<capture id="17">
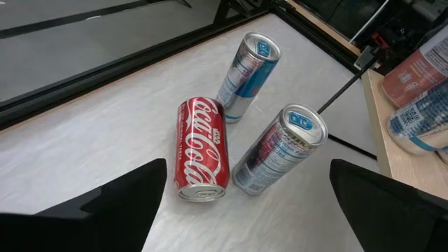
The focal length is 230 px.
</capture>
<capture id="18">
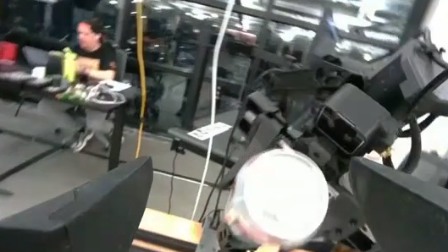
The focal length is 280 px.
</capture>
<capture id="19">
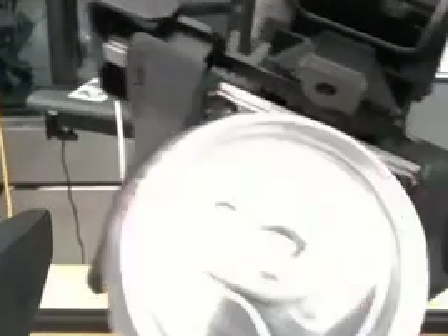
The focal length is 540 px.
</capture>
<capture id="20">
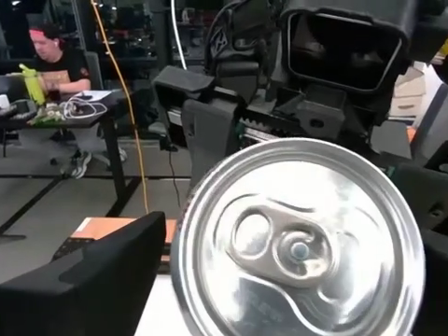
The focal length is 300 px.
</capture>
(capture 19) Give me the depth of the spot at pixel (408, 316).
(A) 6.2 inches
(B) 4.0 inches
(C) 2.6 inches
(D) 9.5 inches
B
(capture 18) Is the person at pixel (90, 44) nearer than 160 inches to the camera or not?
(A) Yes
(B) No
A
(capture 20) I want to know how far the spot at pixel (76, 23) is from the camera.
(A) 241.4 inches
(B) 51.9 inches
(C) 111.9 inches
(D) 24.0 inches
C
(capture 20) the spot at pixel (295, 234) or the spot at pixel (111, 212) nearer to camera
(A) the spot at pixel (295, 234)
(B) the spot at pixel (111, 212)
A
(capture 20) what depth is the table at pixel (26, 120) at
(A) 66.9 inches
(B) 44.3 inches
A
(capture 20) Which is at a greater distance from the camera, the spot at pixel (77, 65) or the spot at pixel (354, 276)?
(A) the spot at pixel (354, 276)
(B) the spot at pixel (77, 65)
B
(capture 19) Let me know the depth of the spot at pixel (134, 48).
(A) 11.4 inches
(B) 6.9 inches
B
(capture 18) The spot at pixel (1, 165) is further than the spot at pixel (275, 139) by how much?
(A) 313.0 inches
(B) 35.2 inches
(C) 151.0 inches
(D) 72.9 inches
D
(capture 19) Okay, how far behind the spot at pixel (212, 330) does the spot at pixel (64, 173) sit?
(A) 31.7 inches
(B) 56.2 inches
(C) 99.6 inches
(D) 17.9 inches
C
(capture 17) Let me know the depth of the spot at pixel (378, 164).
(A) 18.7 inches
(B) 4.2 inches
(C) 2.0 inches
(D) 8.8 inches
D
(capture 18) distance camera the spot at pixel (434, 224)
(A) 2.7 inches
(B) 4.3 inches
A
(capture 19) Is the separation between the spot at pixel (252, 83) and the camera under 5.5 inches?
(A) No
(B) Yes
A
